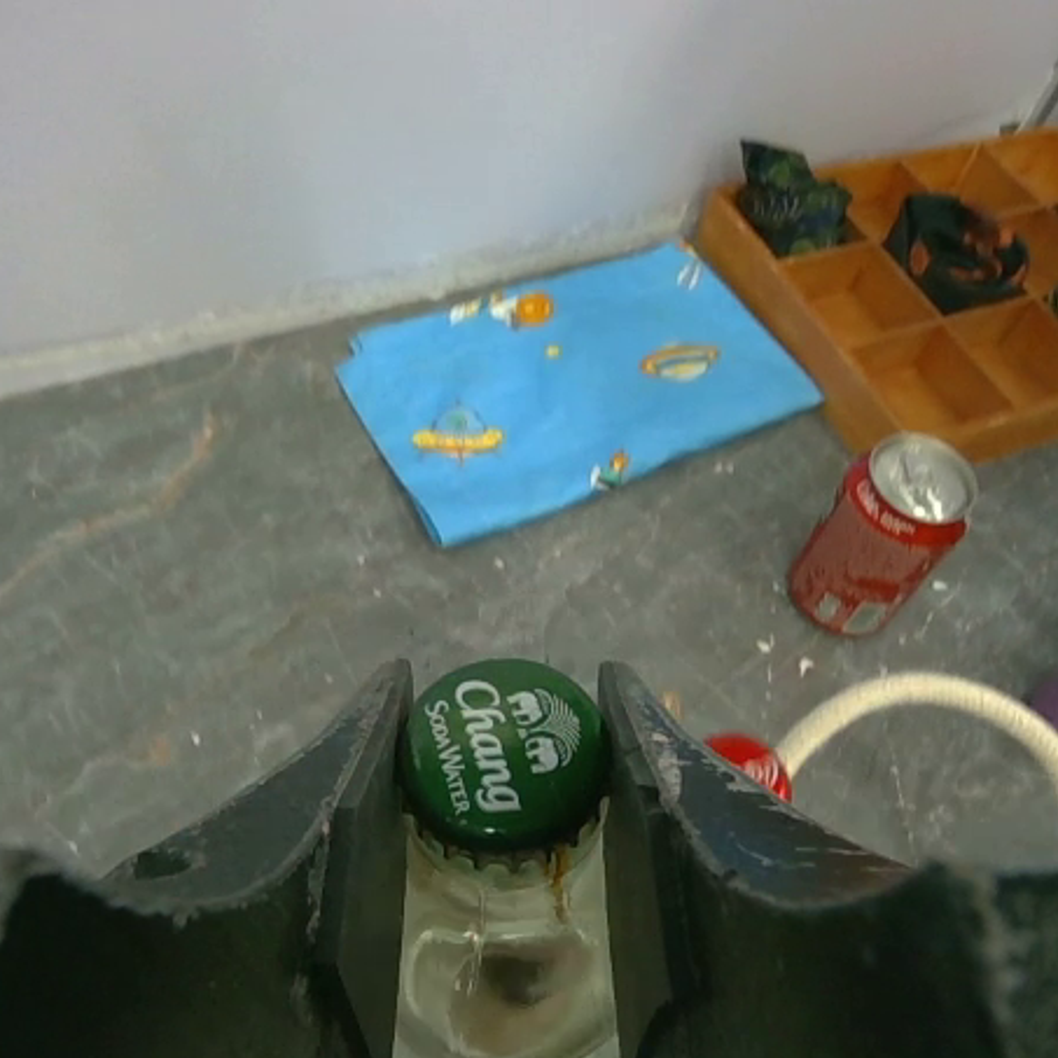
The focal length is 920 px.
Tell me how wide the red Coke can at (898,519) is. Approximately 61 mm
What is the maximum extent of the red Coke can at (898,519)? Approximately 118 mm
